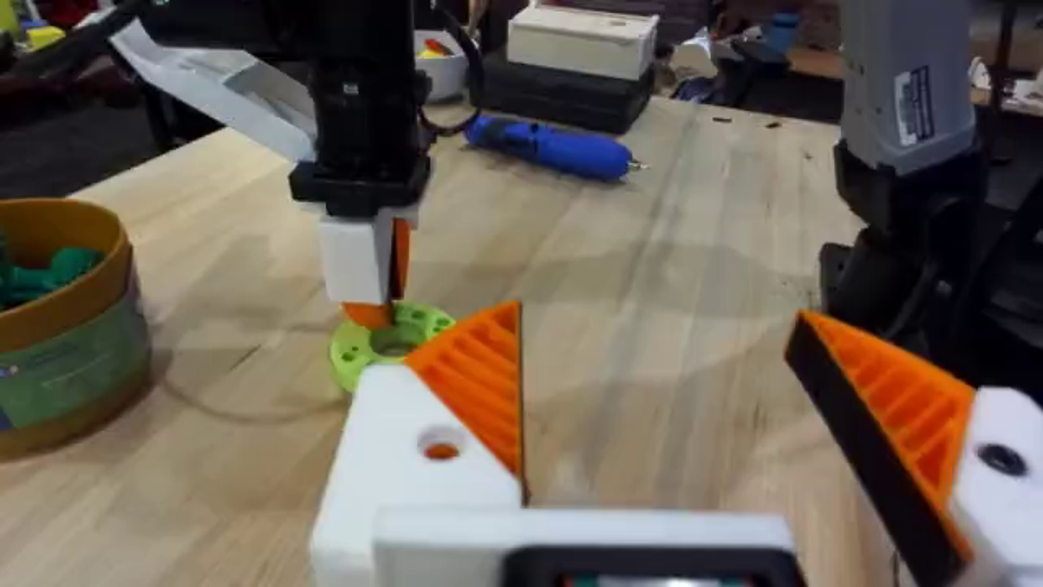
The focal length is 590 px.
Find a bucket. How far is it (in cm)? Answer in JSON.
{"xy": [66, 328], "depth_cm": 30.9}
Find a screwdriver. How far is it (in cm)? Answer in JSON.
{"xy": [546, 149], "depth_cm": 66.8}
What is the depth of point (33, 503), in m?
0.31
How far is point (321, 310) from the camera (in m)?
0.46
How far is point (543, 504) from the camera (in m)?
0.33
